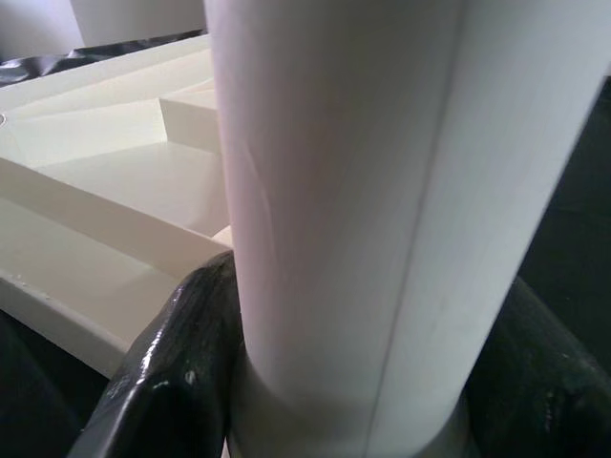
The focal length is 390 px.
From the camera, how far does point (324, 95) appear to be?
0.145 feet

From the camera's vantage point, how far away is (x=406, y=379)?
5.3cm

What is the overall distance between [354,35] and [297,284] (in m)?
0.030

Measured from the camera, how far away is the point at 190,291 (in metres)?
0.066

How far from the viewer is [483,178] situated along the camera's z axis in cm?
4.7

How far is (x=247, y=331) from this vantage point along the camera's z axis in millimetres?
60

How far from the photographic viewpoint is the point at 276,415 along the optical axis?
2.39 inches

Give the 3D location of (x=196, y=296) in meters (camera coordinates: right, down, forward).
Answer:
(-0.019, 0.012, 0.065)

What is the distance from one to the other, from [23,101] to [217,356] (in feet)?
0.852

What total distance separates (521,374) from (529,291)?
0.014m

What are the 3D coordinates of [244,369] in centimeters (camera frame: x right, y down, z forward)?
(-1.0, 2.4, 6.4)

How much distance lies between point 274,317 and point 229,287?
1.7 centimetres

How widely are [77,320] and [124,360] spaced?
0.074m

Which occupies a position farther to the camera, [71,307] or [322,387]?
[71,307]

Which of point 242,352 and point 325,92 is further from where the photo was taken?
point 242,352

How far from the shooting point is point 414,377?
0.053m

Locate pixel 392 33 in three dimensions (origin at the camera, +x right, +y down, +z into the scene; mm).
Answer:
(9, -19, 39)

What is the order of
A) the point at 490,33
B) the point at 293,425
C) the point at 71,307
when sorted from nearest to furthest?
the point at 490,33 → the point at 293,425 → the point at 71,307

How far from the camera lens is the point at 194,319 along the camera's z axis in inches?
2.42

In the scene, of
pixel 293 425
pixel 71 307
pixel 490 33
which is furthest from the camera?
pixel 71 307

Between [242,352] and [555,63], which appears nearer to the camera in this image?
[555,63]

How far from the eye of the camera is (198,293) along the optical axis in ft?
0.216
